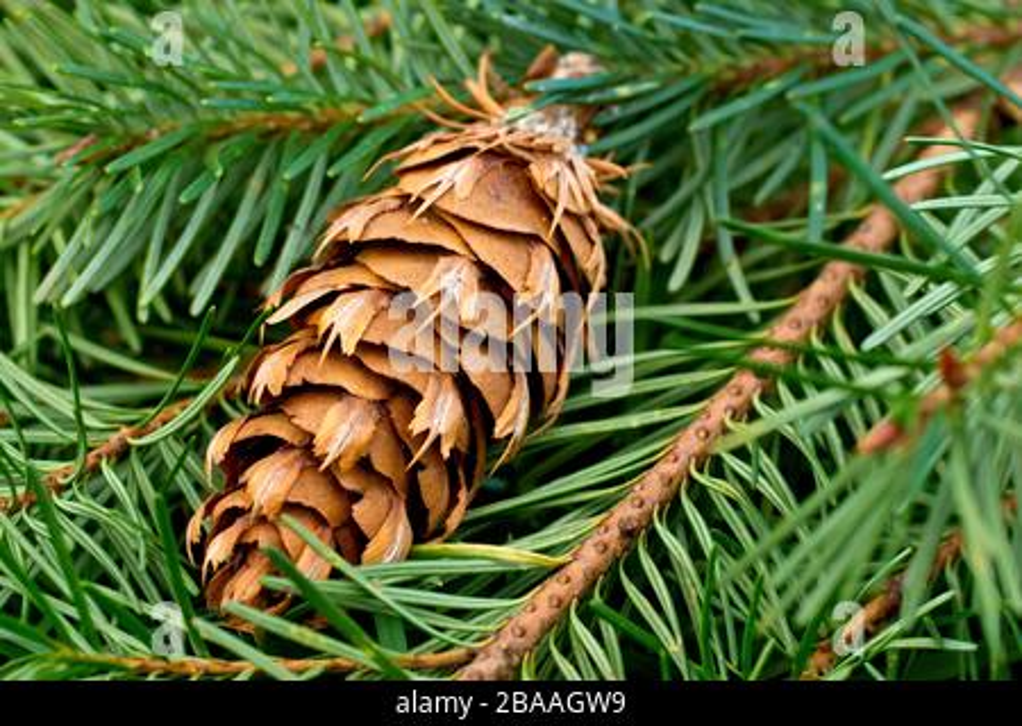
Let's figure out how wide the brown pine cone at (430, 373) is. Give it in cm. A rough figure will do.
about 3 cm
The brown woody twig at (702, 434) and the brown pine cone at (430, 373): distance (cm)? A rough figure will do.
about 3 cm
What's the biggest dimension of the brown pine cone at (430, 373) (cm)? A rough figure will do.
about 7 cm
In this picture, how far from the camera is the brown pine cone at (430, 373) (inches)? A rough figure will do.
about 8 in
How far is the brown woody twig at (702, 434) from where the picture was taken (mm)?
about 230 mm
